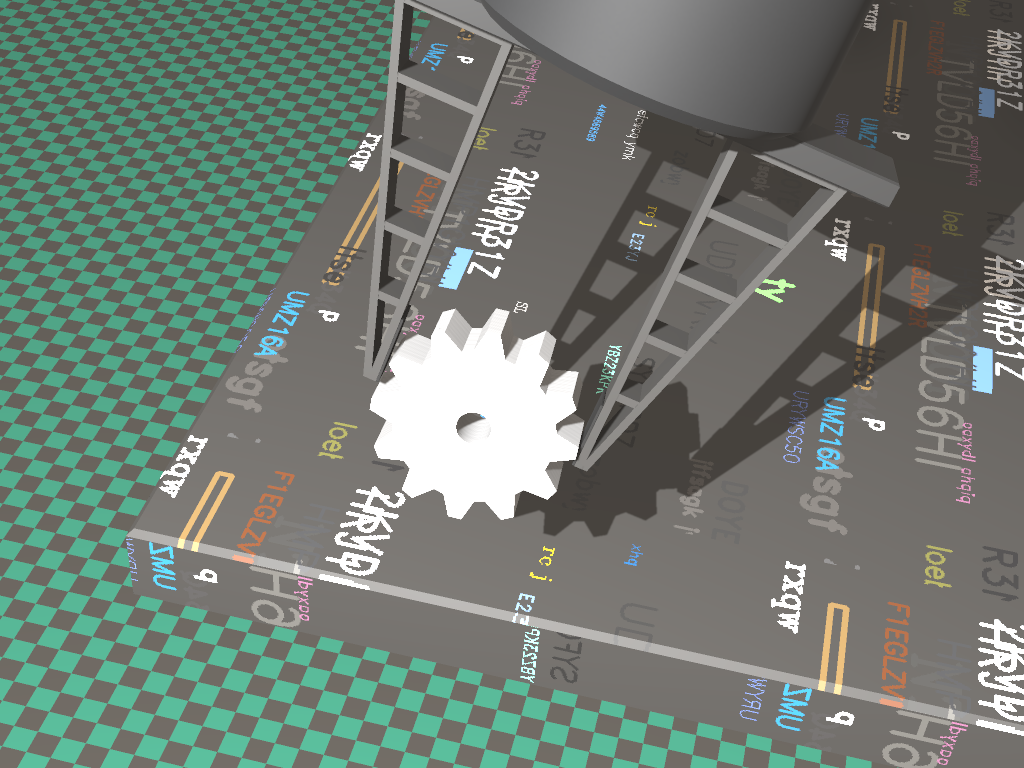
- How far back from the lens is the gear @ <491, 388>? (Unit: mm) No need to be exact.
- around 382mm
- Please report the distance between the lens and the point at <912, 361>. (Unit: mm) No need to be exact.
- around 571mm
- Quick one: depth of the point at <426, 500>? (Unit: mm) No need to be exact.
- around 503mm
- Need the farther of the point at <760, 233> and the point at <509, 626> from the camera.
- the point at <509, 626>
